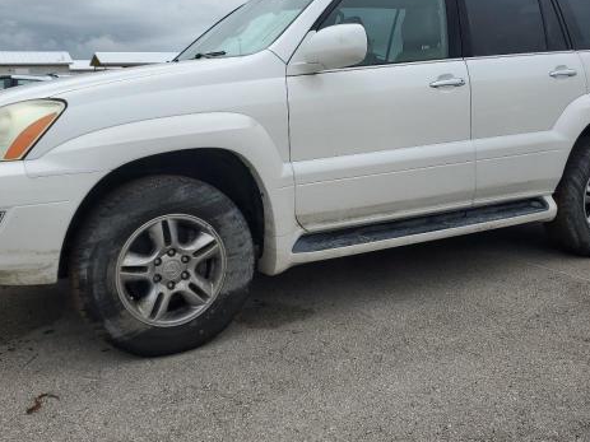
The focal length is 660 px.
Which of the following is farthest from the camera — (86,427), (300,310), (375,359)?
(300,310)

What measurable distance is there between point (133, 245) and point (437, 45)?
199 centimetres

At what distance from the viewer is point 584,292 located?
12.4 feet

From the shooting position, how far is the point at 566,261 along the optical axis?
171 inches

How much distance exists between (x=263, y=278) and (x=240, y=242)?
1097 millimetres

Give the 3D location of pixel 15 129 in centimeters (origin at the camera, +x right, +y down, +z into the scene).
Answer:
(-115, -38, 273)

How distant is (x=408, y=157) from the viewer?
3.46 metres

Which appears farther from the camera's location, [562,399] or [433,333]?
[433,333]

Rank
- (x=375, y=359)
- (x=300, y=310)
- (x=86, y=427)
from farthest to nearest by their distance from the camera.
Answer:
(x=300, y=310) → (x=375, y=359) → (x=86, y=427)

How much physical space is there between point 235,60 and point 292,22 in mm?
416

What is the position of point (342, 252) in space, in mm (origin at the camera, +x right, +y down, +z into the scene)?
(238, 159, 3330)

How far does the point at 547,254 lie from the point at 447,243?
2.30 ft

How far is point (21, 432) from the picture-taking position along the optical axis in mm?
2452

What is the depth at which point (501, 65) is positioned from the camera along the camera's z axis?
3.75 meters

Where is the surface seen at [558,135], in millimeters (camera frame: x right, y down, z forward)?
(1606, -520, 3974)

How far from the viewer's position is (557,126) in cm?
398

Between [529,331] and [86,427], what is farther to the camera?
[529,331]

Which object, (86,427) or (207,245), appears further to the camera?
(207,245)

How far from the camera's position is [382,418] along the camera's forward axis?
2468 millimetres

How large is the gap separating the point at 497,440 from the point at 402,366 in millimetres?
644

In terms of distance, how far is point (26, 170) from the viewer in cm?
266

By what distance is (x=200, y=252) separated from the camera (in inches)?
119

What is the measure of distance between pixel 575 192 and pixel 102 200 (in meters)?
2.94
